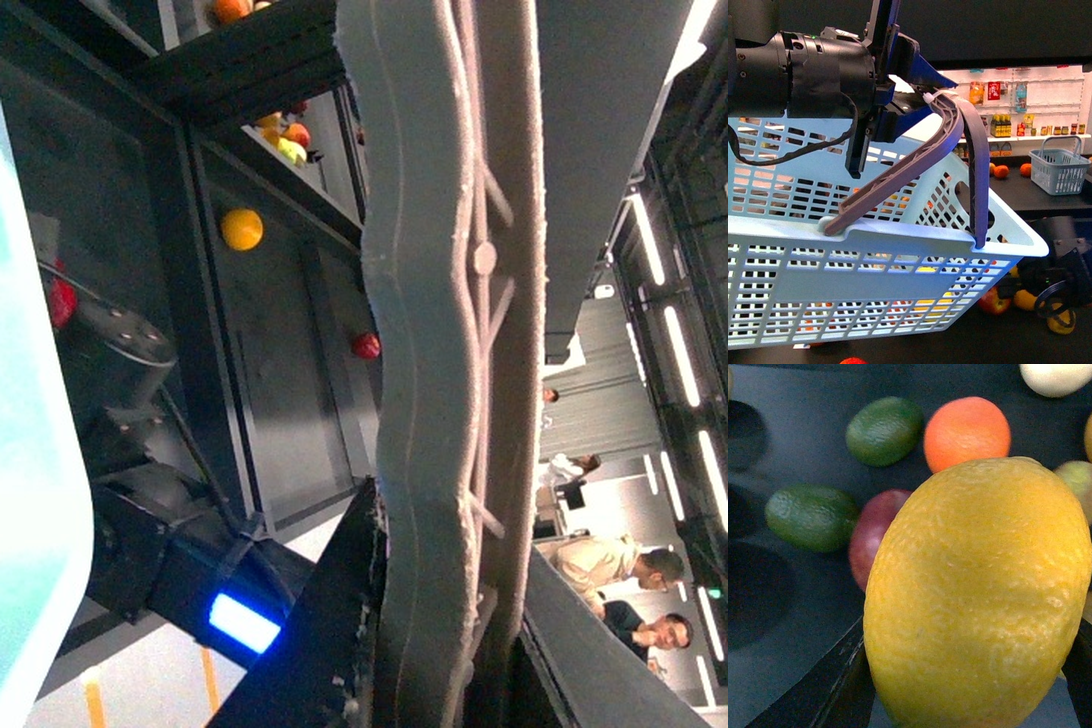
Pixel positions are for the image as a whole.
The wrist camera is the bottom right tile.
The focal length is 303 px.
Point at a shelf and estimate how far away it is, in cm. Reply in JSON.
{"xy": [767, 666], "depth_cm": 23.2}
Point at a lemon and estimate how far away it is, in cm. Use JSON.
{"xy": [980, 599], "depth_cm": 6.6}
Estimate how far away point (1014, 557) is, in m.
0.068
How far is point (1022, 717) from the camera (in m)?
0.073
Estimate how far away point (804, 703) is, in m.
0.061
